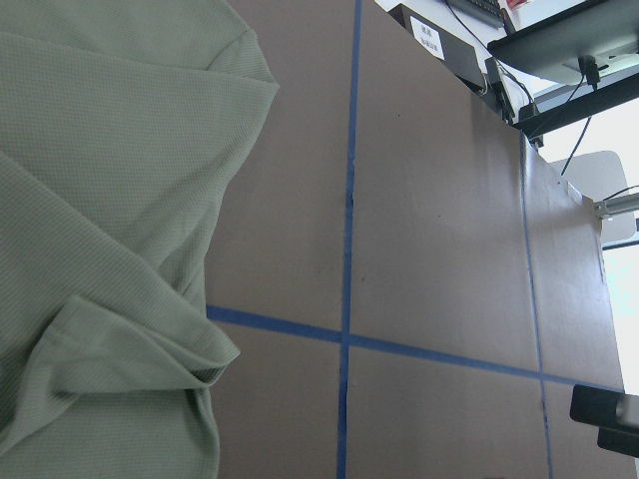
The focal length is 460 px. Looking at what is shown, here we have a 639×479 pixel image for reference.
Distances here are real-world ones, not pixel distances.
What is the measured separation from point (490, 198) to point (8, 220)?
58.7 cm

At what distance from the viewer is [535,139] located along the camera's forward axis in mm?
1000

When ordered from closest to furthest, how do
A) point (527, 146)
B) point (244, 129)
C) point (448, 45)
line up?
point (244, 129), point (448, 45), point (527, 146)

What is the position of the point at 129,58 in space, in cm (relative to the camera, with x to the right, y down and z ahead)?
(-12.4, -12.0, 30.3)

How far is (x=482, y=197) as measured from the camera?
2.105 feet

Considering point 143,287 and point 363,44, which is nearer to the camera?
point 143,287

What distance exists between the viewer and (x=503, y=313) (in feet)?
2.014

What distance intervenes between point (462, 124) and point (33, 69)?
1.752 feet

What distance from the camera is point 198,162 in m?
0.316

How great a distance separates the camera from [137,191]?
0.933ft

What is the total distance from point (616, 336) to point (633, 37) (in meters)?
0.595

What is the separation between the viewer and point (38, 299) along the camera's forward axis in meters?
0.233

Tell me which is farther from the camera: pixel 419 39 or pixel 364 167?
pixel 419 39

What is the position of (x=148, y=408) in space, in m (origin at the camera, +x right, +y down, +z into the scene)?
(-0.098, 0.095, 0.265)

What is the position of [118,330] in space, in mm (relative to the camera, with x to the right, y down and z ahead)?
(-97, 43, 224)

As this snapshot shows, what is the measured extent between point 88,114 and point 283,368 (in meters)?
0.212

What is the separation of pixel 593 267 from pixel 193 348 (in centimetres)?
92.8

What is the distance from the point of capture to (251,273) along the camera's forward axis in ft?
1.108

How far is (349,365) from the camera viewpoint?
1.280 feet

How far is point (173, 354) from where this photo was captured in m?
0.253

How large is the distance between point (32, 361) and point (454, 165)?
0.518 m

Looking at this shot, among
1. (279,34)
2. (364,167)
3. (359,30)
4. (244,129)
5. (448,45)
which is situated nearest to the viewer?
(244,129)

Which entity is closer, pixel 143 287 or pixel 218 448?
pixel 143 287
